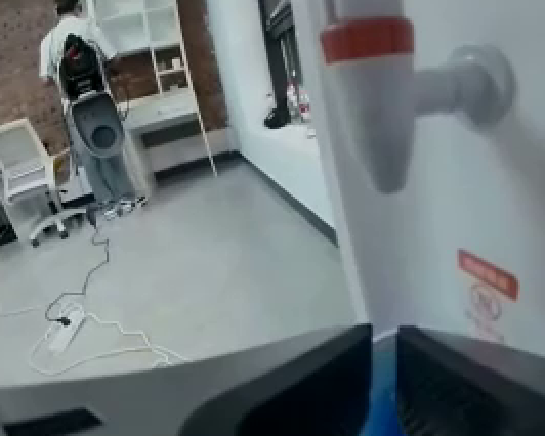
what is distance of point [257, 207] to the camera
~1.98m
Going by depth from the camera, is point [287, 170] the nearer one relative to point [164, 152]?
yes
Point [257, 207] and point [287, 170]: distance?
~0.41m
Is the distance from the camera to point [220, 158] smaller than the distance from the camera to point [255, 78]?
no
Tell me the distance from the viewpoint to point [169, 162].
~3.38m
